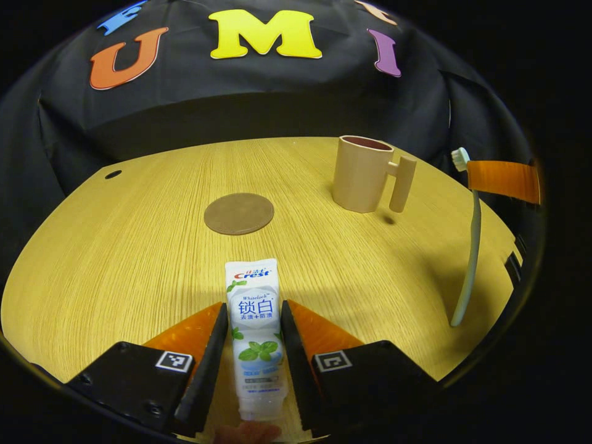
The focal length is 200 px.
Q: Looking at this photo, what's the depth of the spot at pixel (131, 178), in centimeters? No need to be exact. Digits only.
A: 31
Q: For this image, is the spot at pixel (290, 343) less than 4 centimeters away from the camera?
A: no
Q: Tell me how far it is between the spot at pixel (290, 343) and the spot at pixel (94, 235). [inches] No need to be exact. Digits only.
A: 12
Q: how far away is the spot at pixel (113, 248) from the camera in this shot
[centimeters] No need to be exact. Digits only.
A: 16
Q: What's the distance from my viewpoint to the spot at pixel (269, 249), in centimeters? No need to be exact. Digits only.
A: 20
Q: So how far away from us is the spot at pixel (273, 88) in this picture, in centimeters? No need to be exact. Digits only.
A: 45
